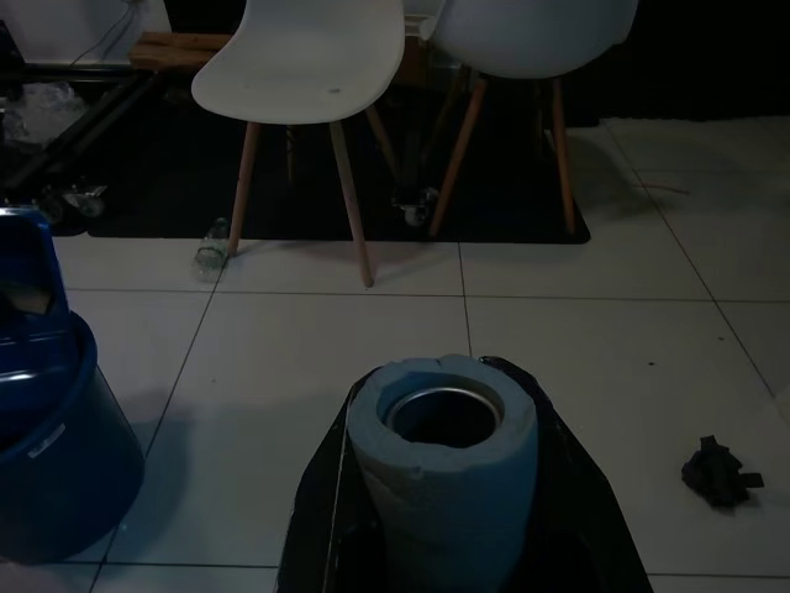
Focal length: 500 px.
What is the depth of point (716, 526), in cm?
79.3
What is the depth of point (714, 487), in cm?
80.0
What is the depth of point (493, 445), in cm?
6.3
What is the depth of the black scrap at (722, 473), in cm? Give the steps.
Actual size ~ 8.6 cm
Opposite edges: (703, 498), (736, 457)
Size in the image = sqrt((736 - 703)**2 + (498 - 457)**2) = 53 px
Depth = focal length * actual size / size in the image = 500 * 8.6 / 53 = 81.1 cm
